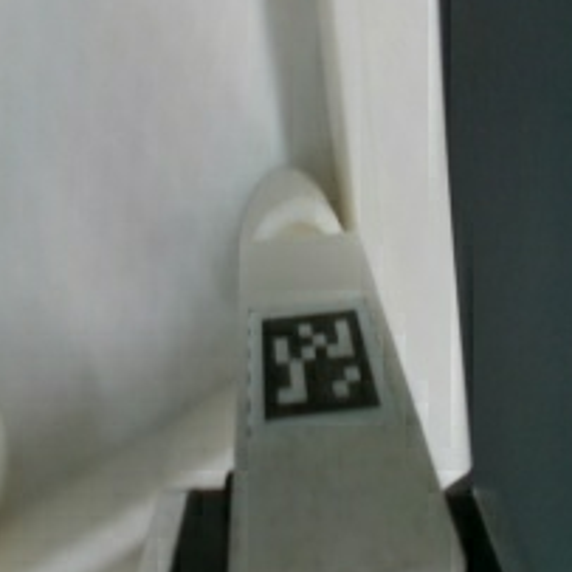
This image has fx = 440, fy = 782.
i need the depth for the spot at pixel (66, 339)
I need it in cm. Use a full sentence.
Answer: The depth of the spot at pixel (66, 339) is 14.8 cm.
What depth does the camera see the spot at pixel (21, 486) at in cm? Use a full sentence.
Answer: From the viewpoint of this photo, the spot at pixel (21, 486) is 15.5 cm away.
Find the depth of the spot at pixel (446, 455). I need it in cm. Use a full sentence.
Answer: The distance from the camera to the spot at pixel (446, 455) comes out to 14.3 cm.
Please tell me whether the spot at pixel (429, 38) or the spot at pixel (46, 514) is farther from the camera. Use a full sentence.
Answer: From the camera's viewpoint, the farther of the spot at pixel (429, 38) and the spot at pixel (46, 514) is the spot at pixel (46, 514).
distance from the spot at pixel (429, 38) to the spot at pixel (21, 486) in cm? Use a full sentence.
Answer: The actual distance between the spot at pixel (429, 38) and the spot at pixel (21, 486) is close to 15.4 cm.
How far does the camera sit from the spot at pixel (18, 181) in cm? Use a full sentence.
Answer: The spot at pixel (18, 181) has a depth from the camera of 13.7 cm.
